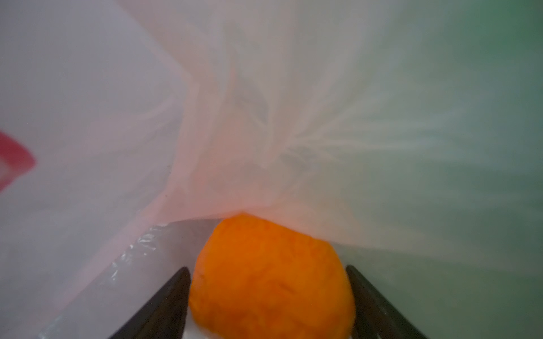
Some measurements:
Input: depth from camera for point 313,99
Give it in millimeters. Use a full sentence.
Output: In camera coordinates, point 313,99 has a depth of 125 millimeters.
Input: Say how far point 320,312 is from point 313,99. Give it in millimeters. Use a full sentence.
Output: The distance from point 320,312 to point 313,99 is 108 millimeters.
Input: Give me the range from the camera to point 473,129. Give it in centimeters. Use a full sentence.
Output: Seen from the camera, point 473,129 lies at a depth of 11.4 centimeters.
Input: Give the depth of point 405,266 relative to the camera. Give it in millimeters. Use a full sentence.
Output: Point 405,266 has a depth from the camera of 102 millimeters.
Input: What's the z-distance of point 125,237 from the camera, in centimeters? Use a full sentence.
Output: Measured from the camera, point 125,237 is 11.6 centimeters away.
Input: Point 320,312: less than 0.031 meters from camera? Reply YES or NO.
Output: NO.
